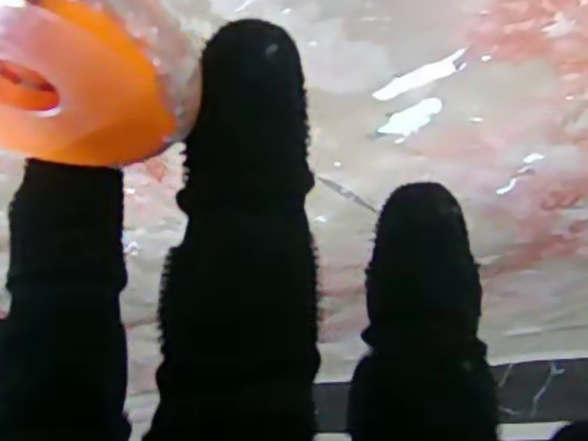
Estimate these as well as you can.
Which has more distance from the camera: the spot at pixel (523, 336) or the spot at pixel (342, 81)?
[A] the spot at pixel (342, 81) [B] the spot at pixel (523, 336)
B
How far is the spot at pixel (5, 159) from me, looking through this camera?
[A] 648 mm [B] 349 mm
B
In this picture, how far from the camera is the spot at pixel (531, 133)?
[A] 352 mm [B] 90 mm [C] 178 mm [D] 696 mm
A
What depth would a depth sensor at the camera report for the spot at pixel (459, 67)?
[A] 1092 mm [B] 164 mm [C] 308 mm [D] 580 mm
C
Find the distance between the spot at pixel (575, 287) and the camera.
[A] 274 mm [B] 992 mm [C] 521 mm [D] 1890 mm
C
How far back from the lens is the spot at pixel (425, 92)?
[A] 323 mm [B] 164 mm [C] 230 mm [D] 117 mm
A
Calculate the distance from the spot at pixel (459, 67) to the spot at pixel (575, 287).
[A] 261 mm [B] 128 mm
A
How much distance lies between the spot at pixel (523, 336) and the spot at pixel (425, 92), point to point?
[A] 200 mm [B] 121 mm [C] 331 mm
C
